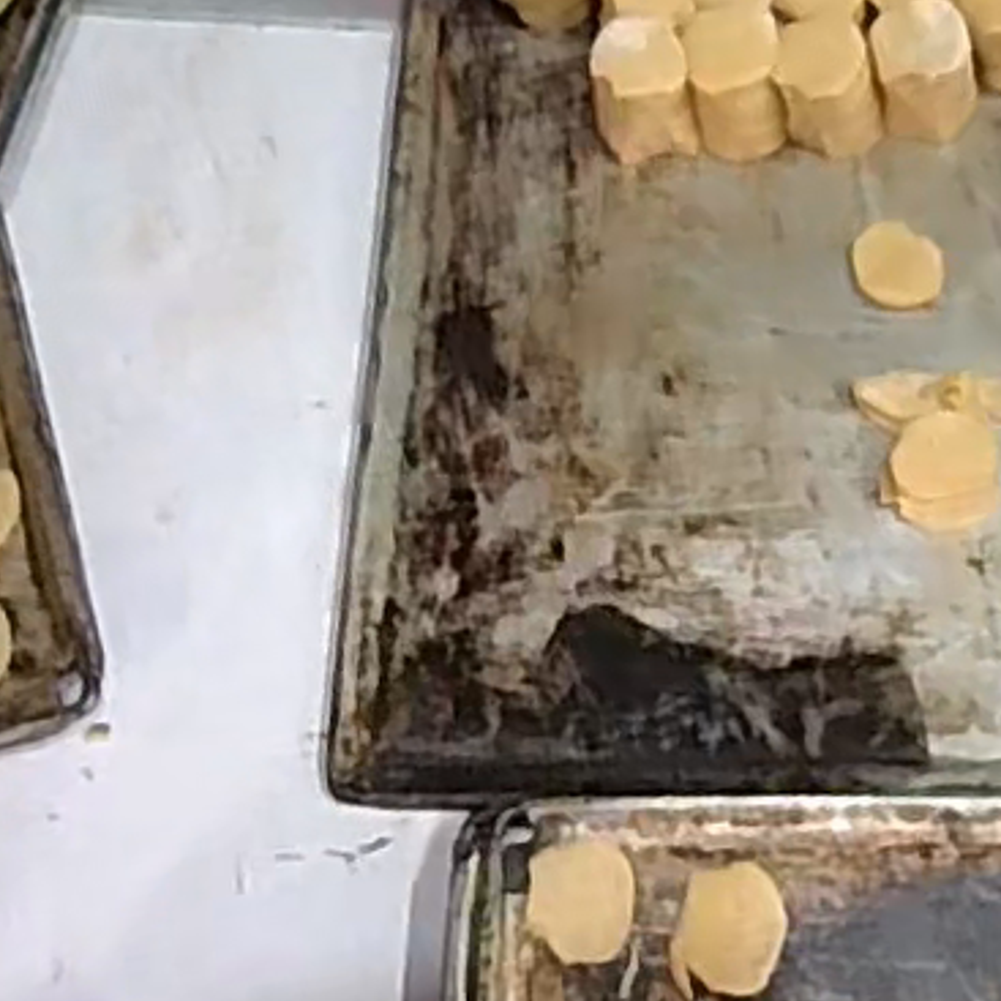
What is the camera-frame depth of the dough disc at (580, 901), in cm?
39.4
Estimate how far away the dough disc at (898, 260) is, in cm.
51.0
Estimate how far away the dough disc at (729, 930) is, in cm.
39.2
